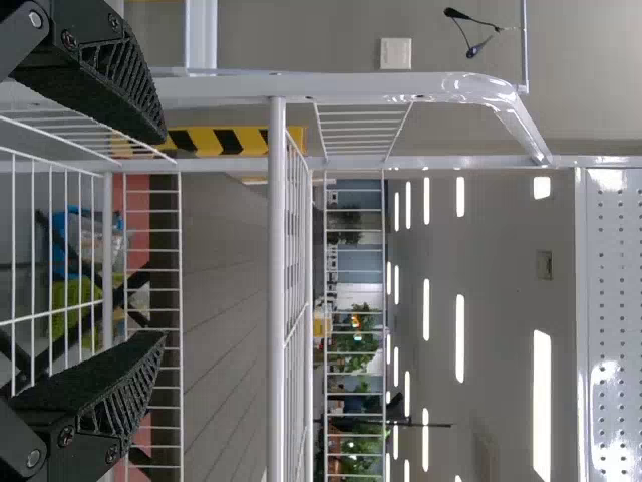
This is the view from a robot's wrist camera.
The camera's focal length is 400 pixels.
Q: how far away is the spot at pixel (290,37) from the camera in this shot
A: 1.6 m
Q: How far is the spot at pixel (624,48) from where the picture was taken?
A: 1.4 m
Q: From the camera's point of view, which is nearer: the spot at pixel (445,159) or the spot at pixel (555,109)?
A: the spot at pixel (445,159)
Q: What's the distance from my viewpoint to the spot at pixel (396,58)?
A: 1.5 m
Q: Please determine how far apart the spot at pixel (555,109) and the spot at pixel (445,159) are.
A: 1.2 m
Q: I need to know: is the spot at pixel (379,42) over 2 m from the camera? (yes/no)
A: no
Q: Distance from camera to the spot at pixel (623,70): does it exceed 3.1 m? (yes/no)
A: no
